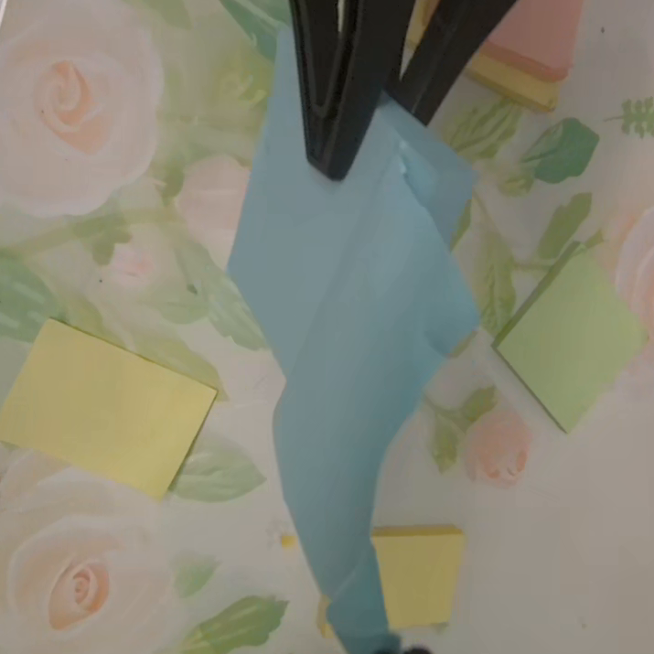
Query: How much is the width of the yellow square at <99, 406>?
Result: 0.053 m
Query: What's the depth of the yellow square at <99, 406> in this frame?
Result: 0.270 m
